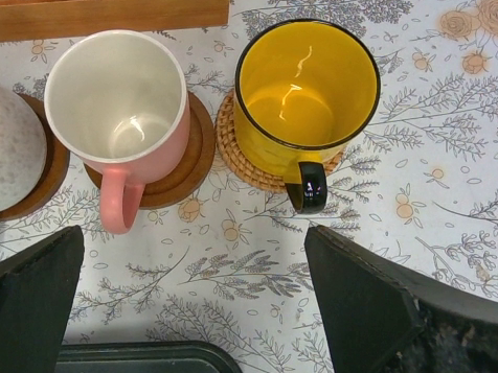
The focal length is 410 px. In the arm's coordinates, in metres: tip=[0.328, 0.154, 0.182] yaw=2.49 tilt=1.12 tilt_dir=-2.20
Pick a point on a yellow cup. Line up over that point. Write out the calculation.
Yellow cup: at (308, 84)
Where the gripper would land: (208, 264)
Error right in the image ≈ 0.081 m
Error up in the image ≈ 0.138 m
Image right, in the arm's axes = (cos(yaw), sin(yaw)) = (cos(2.49), sin(2.49)) = (-0.795, 0.606)
Image up, in the arm's axes = (-sin(yaw), cos(yaw)) = (-0.606, -0.795)
Move = error right · image right + error up · image up = 0.081 · (-0.795, 0.606) + 0.138 · (-0.606, -0.795) = (-0.148, -0.061) m
New position = tip + move = (0.328, 0.154) + (-0.148, -0.061) = (0.180, 0.093) m
Distance to move = √((-0.148)² + (-0.061)²) = 0.160 m
Lined up before moving (within 0.02 m)? 0.160 ≥ 0.02, so no
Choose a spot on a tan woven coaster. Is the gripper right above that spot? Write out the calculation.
Tan woven coaster: at (240, 165)
Where the gripper would land: (208, 264)
Error right in the image ≈ 0.026 m
Error up in the image ≈ 0.078 m
Image right, in the arm's axes = (cos(yaw), sin(yaw)) = (cos(2.49), sin(2.49)) = (-0.795, 0.606)
Image up, in the arm's axes = (-sin(yaw), cos(yaw)) = (-0.606, -0.795)
Move = error right · image right + error up · image up = 0.026 · (-0.795, 0.606) + 0.078 · (-0.606, -0.795) = (-0.068, -0.046) m
New position = tip + move = (0.328, 0.154) + (-0.068, -0.046) = (0.260, 0.108) m
Distance to move = √((-0.068)² + (-0.046)²) = 0.082 m
Lined up (within 0.02 m)? 0.082 ≥ 0.02, so no
